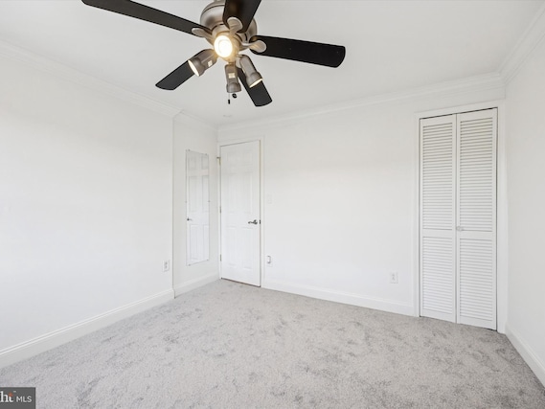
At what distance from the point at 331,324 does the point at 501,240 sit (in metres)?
1.76

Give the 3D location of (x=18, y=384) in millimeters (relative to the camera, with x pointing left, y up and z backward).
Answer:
(1718, -1220, -1747)

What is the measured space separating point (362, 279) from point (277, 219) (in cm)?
132

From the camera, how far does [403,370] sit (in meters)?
1.83

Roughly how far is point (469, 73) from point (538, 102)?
0.73m

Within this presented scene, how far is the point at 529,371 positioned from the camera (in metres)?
1.79

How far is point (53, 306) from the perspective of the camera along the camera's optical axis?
218 cm

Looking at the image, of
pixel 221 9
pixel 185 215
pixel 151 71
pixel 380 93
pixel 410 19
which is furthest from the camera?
pixel 185 215

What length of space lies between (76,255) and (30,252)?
1.06 ft

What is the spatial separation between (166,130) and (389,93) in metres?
2.61

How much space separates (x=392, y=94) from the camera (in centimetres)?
272

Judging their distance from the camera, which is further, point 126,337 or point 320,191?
point 320,191

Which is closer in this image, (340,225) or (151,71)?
(151,71)

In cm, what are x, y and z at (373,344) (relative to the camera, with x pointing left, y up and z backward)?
(-86, -120, -217)

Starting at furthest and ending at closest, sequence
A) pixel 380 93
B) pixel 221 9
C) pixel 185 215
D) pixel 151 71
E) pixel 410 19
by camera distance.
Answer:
pixel 185 215 → pixel 380 93 → pixel 151 71 → pixel 410 19 → pixel 221 9

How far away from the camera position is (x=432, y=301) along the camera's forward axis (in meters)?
2.61

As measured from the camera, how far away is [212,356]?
79.4 inches

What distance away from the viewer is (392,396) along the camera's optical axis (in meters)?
1.60

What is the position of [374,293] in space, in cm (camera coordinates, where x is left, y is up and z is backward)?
(-116, -102, -289)

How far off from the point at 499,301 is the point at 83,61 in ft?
13.9

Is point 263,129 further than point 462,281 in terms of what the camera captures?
Yes

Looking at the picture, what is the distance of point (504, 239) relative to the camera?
2.30 m

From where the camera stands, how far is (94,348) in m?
2.16
